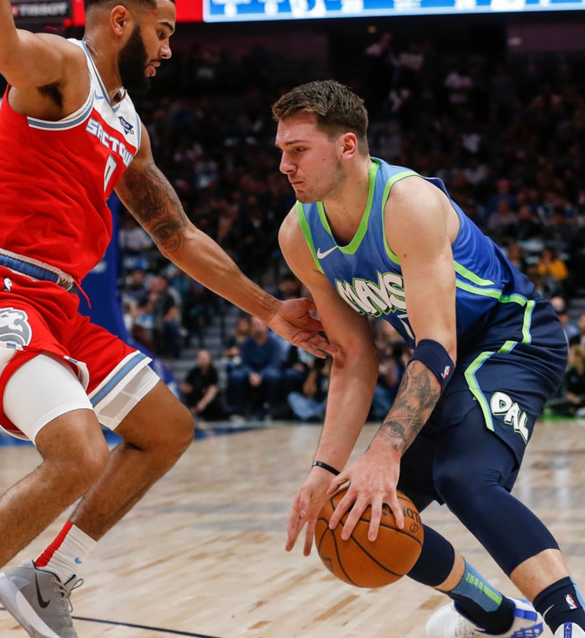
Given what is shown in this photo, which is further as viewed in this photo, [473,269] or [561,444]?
[561,444]

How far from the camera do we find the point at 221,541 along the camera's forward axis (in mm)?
6234

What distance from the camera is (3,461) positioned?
10.4 m

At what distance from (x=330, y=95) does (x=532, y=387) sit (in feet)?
3.68

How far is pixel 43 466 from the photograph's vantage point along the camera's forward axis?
3.36m

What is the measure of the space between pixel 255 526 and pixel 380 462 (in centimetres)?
364

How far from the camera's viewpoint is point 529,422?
3598 mm

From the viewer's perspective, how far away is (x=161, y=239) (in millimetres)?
4320

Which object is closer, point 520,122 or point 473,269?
point 473,269

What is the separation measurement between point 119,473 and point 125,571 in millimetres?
1746

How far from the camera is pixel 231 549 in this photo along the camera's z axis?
598 centimetres

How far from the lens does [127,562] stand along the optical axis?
5660 millimetres

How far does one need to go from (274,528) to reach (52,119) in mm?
3632

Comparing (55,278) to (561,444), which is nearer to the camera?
(55,278)

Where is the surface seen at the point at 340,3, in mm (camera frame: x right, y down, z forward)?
(849, -5596, 20010)

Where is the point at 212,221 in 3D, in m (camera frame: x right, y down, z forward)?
(-1.34, -1.64, 19.08)

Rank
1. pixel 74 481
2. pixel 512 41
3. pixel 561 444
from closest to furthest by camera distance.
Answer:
pixel 74 481 → pixel 561 444 → pixel 512 41

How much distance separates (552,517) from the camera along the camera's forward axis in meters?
6.74

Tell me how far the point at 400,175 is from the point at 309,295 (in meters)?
10.2

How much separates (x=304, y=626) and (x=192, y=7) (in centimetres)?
1787

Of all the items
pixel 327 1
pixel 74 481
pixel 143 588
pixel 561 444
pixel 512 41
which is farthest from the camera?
pixel 512 41

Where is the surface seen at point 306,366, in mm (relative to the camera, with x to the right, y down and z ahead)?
(163, 564, 13654)

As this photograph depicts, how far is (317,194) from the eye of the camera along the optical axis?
3499 millimetres
